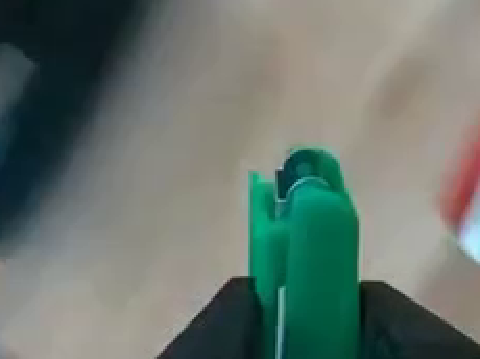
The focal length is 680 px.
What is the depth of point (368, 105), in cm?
21.9
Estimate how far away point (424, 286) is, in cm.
22.9
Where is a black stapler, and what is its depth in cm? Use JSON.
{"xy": [11, 55], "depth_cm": 20.5}
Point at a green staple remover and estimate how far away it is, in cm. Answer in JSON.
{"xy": [301, 274], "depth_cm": 9.4}
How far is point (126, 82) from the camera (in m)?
0.231
